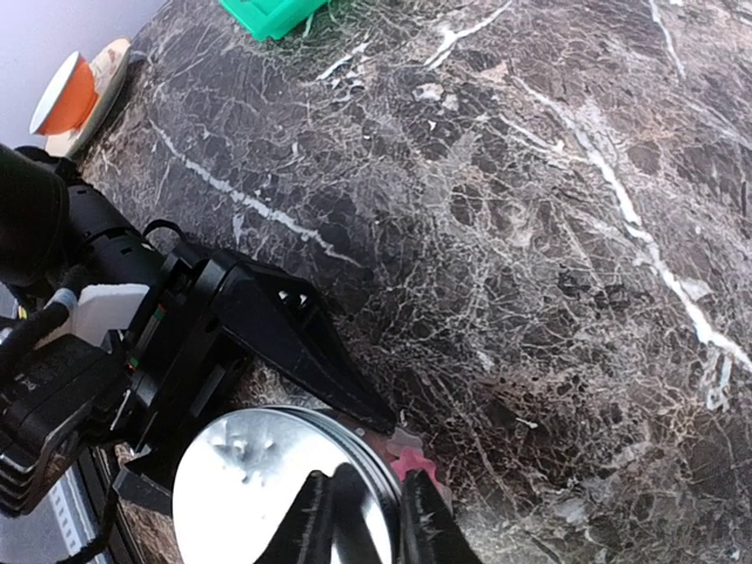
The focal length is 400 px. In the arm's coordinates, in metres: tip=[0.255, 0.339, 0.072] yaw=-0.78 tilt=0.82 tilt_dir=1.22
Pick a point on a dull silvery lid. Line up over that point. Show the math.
Dull silvery lid: at (243, 470)
Where the gripper would land: (366, 487)
Offset right in the image ≈ -0.040 m
Offset up in the image ≈ 0.000 m
Image right, in the arm's axes = (cos(yaw), sin(yaw)) = (cos(-0.78), sin(-0.78)) = (0.711, -0.703)
Image up, in the arm's axes = (-sin(yaw), cos(yaw)) = (0.703, 0.711)
Move = offset right × image right + offset up × image up = -0.040 × (0.711, -0.703) + 0.000 × (0.703, 0.711) = (-0.028, 0.028) m
Goal = tip + move = (0.255, 0.339) + (-0.028, 0.028) = (0.227, 0.367) m
Length of the move = √((-0.028)² + 0.028²) = 0.040 m
Lined up already (within 0.02 m)? 0.040 ≥ 0.02, so no
